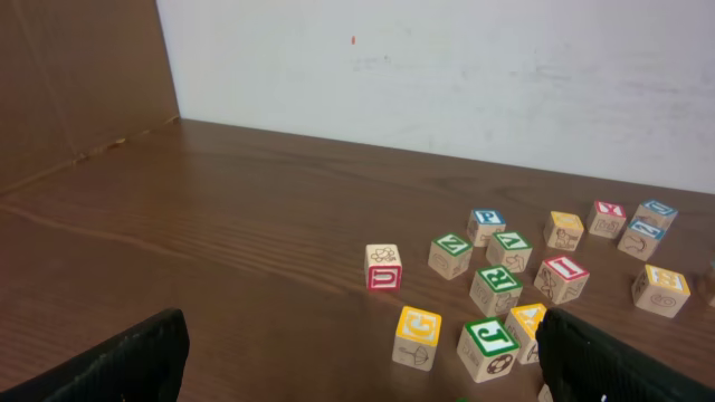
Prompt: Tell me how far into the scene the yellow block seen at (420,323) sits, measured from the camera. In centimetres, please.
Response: 26.6 cm.

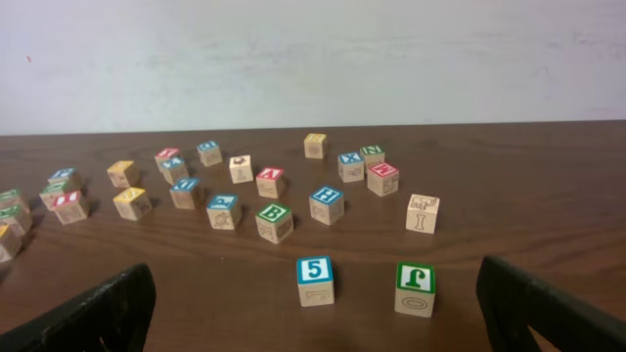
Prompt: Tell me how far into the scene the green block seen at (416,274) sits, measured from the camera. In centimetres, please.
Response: 26.4 cm.

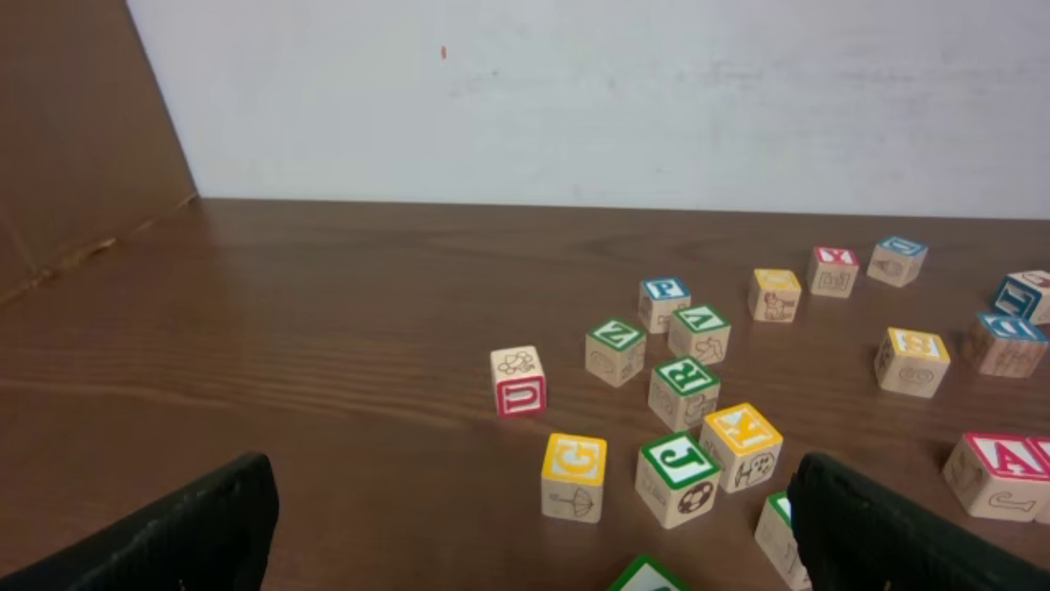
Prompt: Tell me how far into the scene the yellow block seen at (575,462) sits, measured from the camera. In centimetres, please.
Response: 26.4 cm.

